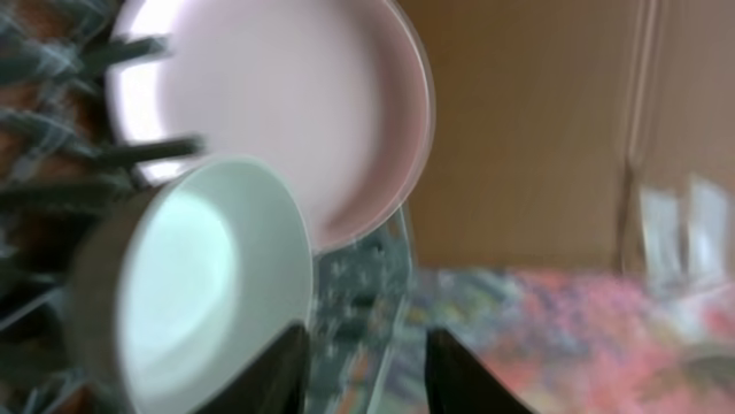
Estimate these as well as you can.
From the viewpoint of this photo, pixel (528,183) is 660 mm away.
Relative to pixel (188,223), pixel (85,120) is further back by 33 mm.
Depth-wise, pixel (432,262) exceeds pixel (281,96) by 567 mm.
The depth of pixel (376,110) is 236 mm.
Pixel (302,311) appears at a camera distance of 211 mm.
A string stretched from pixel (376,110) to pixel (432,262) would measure 607 mm.
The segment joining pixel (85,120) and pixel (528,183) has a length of 631 mm.
